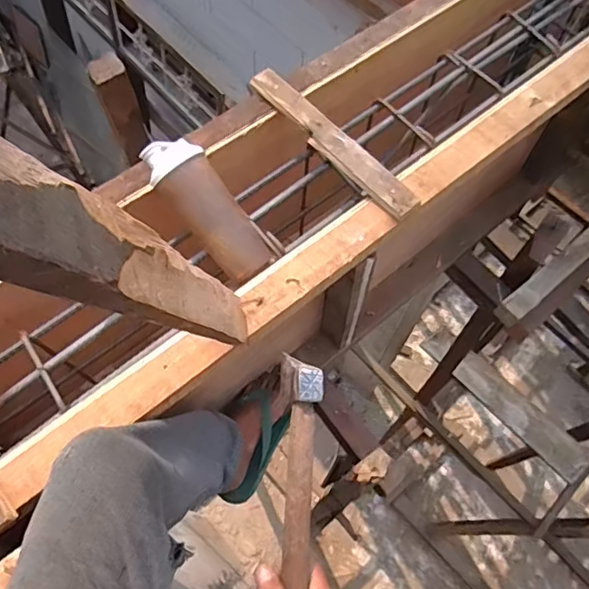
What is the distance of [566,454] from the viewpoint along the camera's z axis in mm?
1992

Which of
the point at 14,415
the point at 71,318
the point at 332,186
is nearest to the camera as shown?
the point at 71,318

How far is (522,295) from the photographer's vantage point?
3.403 ft

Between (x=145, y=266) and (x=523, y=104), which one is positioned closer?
(x=145, y=266)

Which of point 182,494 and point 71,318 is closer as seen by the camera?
point 182,494

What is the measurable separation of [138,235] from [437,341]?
2108 millimetres

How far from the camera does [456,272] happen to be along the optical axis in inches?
45.71

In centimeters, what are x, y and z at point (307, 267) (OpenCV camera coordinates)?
(1.7, -3.6, 69.1)

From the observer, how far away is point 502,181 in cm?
113.3

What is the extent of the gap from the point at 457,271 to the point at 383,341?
1.697m

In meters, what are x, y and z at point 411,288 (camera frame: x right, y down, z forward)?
(0.249, -0.012, 1.115)

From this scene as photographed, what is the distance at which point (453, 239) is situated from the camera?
44.66 inches

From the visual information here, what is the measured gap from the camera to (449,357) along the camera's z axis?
158.4cm

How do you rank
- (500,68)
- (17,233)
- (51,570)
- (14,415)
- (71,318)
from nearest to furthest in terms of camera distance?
(17,233) → (51,570) → (71,318) → (14,415) → (500,68)

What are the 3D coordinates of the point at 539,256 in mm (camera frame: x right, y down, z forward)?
(481, -75, 1033)

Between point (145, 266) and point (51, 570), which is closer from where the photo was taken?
point (145, 266)

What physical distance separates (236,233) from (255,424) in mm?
341

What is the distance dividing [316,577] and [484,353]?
1940 mm

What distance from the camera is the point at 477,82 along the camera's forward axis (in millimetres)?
1160

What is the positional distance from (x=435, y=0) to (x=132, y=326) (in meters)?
0.778

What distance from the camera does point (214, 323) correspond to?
1.659 feet

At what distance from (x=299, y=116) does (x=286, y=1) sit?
1.495 m

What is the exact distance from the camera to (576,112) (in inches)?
39.75
